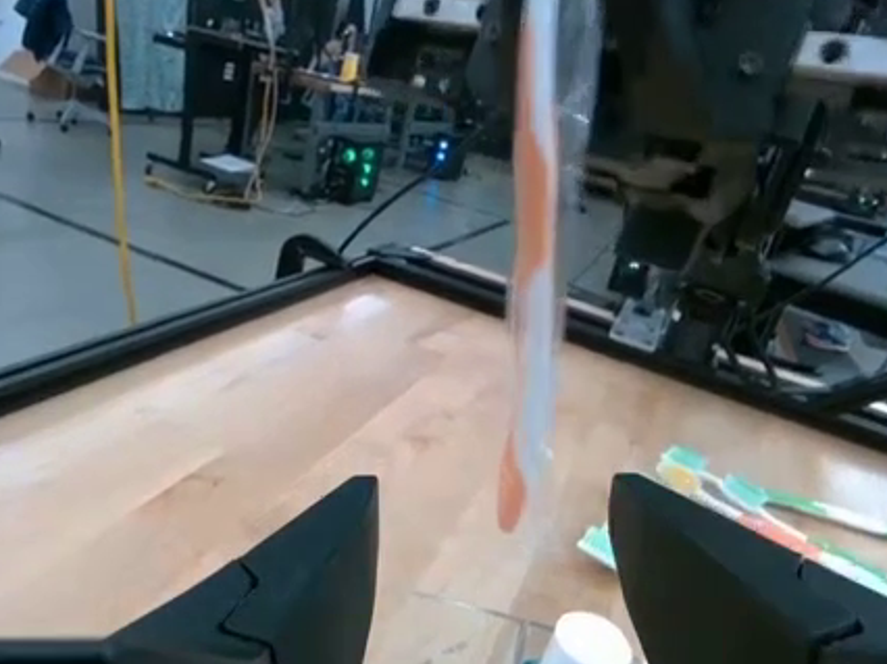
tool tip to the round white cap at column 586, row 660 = 9.8 centimetres
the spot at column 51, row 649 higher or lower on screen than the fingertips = lower
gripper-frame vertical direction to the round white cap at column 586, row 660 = down
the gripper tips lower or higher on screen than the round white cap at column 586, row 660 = higher
